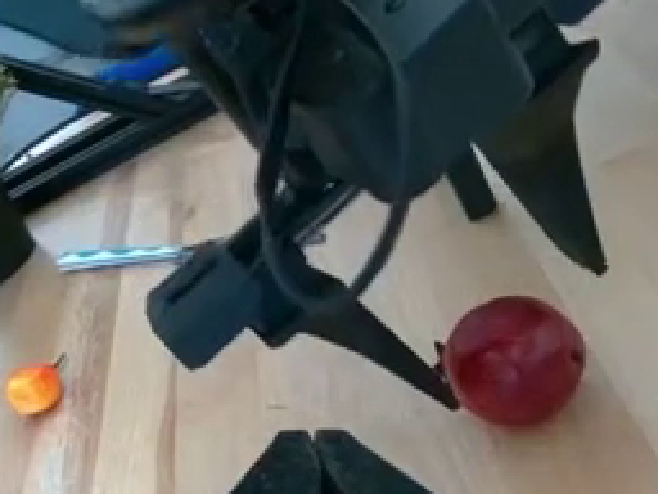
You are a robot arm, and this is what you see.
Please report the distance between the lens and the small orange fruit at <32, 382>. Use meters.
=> roughly 0.477 meters
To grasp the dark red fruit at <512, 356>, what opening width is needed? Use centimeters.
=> roughly 4.5 centimeters
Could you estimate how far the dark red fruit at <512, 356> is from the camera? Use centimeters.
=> roughly 28.3 centimeters
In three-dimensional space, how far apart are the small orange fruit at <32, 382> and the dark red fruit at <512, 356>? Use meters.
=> roughly 0.285 meters
